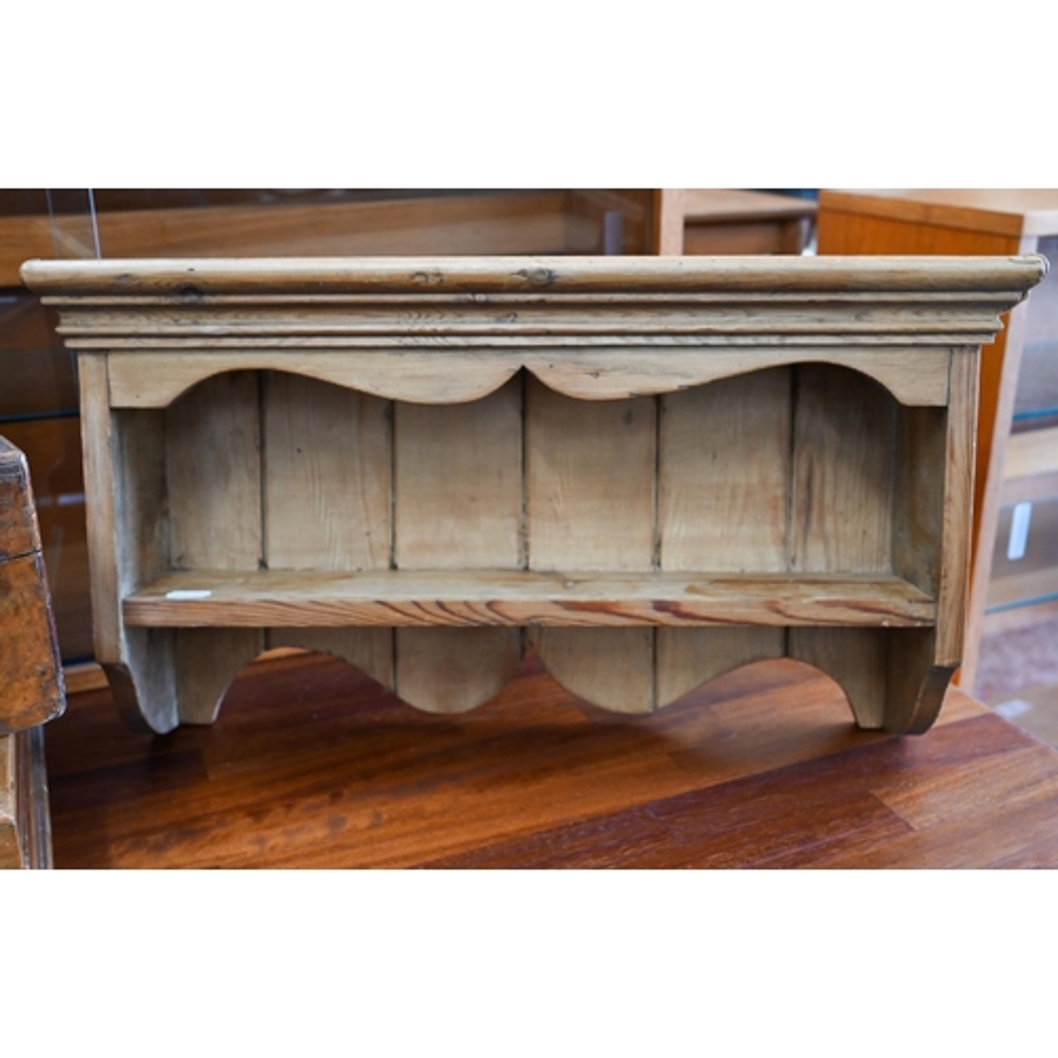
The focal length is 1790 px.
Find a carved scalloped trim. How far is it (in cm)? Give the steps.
Position in the image: (504, 367)
Edges: (111, 373), (949, 360)
Span in pixels = sqrt((949 - 111)**2 + (373 - 360)**2) = 838 px
Actual span ~ 74.1 cm
Depth = focal length * actual span / span in pixels = 1790 * 74.1 / 838 = 158.3 cm
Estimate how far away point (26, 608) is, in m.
1.468
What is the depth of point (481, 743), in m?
1.805
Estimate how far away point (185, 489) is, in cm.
172.4
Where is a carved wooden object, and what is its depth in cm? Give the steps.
Position in the image: (532, 468)
Edges: (92, 468), (972, 477)
Span in pixels = sqrt((972 - 92)**2 + (477 - 468)**2) = 880 px
Actual span ~ 83.7 cm
Depth = focal length * actual span / span in pixels = 1790 * 83.7 / 880 = 170.3 cm
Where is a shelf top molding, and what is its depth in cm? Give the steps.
Position in the image: (521, 305)
Edges: (30, 288), (1037, 280)
Span in pixels = sqrt((1037 - 30)**2 + (288 - 280)**2) = 1007 px
Actual span ~ 87.7 cm
Depth = focal length * actual span / span in pixels = 1790 * 87.7 / 1007 = 155.9 cm
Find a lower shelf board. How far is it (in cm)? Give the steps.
Position in the image: (523, 602)
Edges: (123, 602), (929, 602)
Span in pixels = 929 - 123 = 806 px
Actual span ~ 74.2 cm
Depth = focal length * actual span / span in pixels = 1790 * 74.2 / 806 = 164.8 cm
